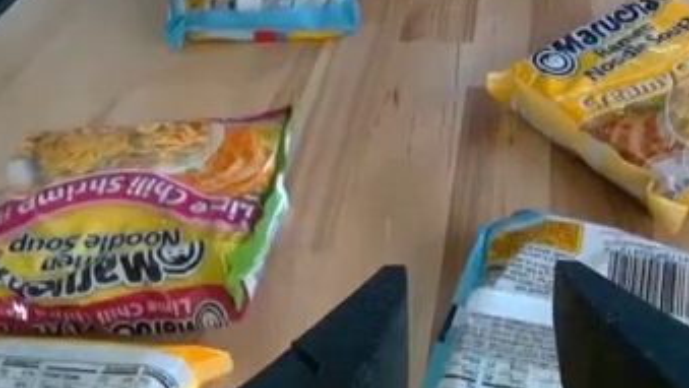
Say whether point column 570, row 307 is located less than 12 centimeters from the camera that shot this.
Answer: yes
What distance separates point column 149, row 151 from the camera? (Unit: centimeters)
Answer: It's 30.1 centimeters away.
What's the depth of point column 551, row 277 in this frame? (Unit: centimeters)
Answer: Point column 551, row 277 sits about 22.3 centimeters away.
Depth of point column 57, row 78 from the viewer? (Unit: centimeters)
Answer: Roughly 40.5 centimeters from the viewpoint.
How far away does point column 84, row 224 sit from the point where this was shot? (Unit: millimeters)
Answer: 276 millimeters, roughly.
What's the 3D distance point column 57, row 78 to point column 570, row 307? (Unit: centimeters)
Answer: Somewhere around 38.1 centimeters.
